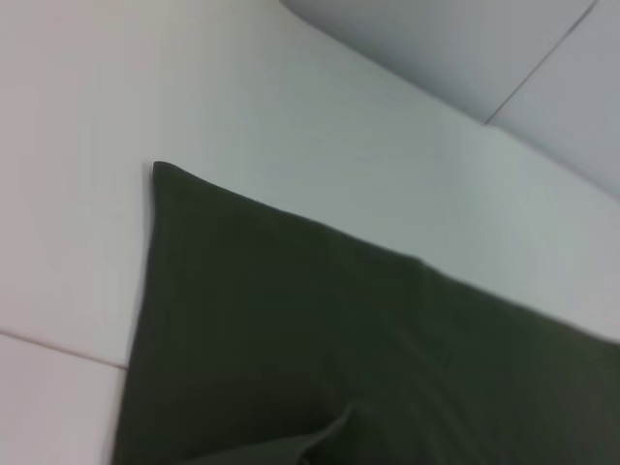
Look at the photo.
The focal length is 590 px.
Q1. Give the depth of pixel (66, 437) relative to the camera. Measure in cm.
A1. 26.7 centimeters

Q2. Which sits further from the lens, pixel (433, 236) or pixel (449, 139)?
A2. Pixel (449, 139)

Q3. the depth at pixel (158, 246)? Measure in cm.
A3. 37.0 centimeters

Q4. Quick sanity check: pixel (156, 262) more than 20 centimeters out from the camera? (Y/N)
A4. Y

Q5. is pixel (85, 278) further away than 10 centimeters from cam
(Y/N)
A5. Y

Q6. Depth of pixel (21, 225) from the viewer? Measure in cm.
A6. 32.8 centimeters

